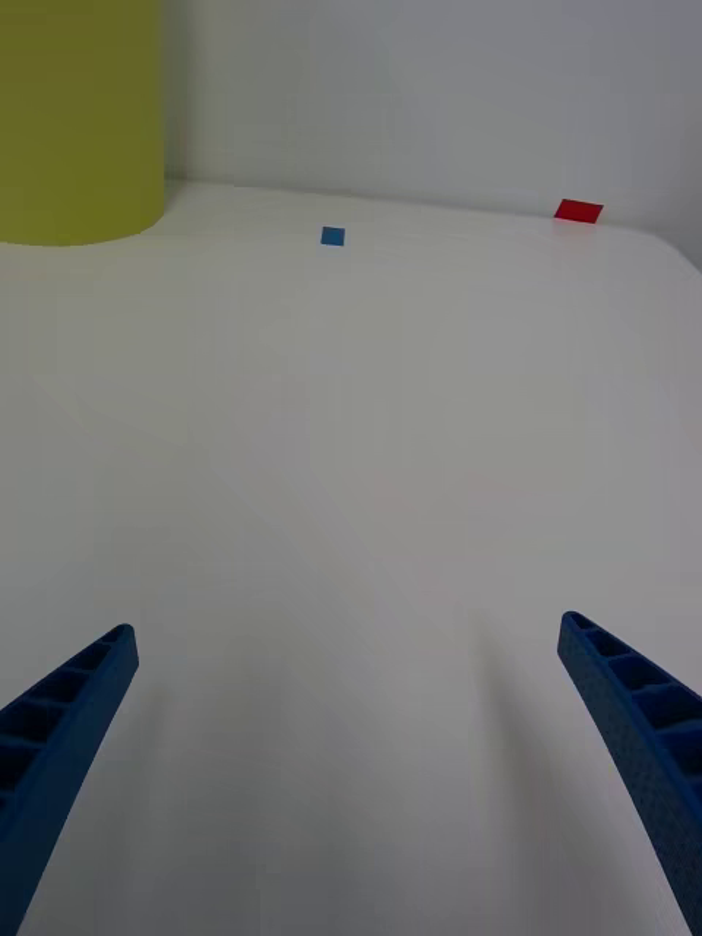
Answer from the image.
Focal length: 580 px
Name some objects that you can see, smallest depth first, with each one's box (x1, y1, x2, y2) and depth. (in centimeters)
yellow cylinder: [0, 0, 164, 246]; 37.3 cm
blue square: [320, 227, 345, 247]; 47.7 cm
red square: [554, 199, 603, 224]; 57.1 cm

